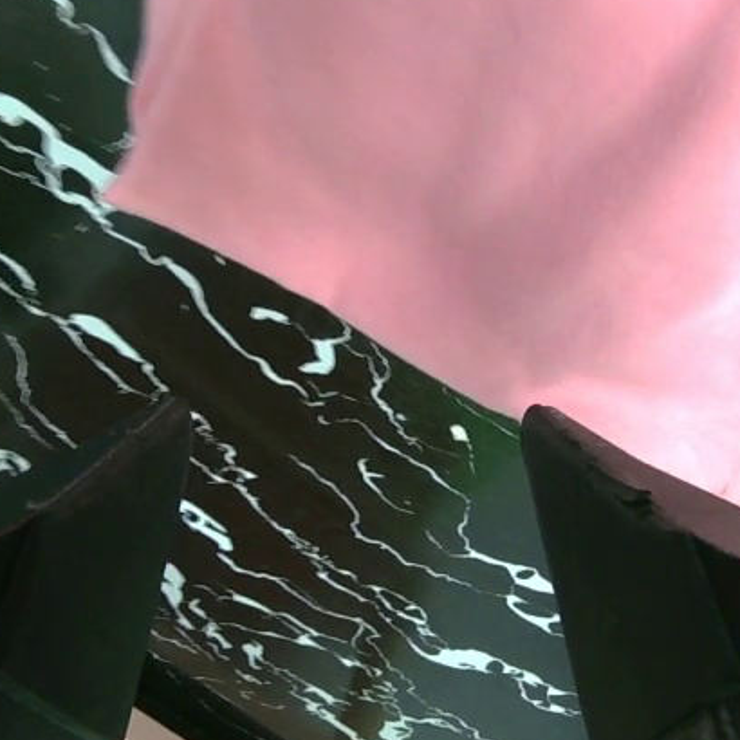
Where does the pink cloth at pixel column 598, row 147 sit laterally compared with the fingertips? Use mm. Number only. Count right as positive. 53
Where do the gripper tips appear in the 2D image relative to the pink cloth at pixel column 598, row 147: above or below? below
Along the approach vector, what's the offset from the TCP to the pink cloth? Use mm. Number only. 50
